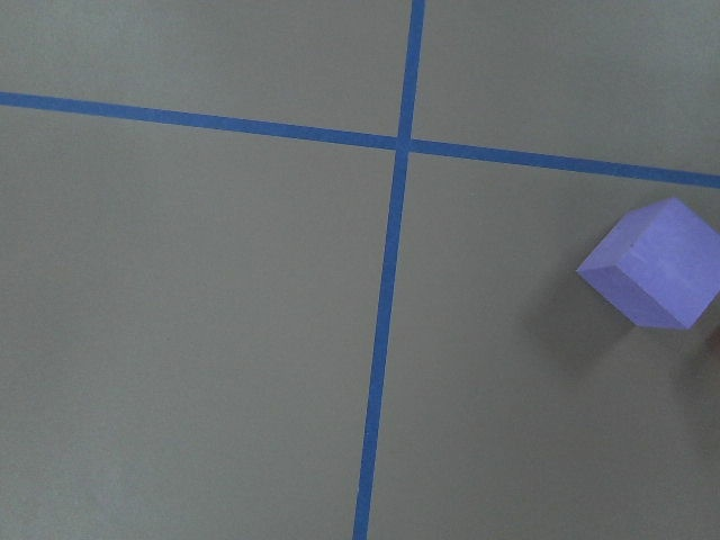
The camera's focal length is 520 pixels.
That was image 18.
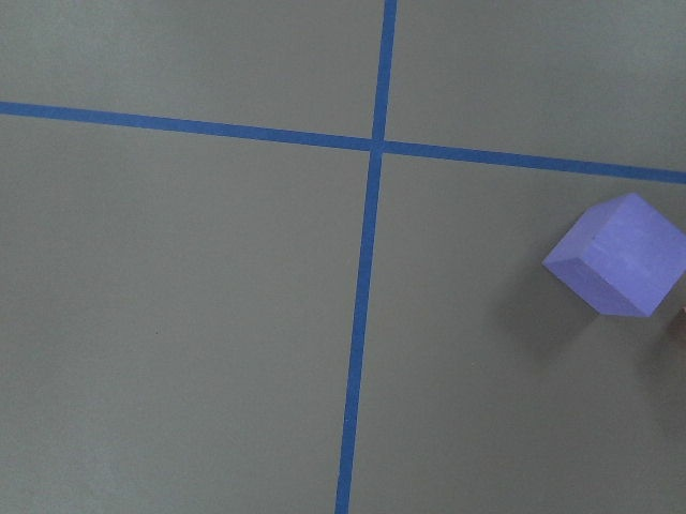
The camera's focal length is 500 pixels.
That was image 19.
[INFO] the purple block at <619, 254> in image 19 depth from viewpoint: 32.7 centimeters
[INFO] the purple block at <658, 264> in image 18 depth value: 32.4 centimeters
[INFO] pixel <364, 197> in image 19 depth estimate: 38.6 centimeters
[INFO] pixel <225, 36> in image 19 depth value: 39.4 centimeters
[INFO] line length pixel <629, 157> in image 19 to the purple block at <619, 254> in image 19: 11.1 centimeters
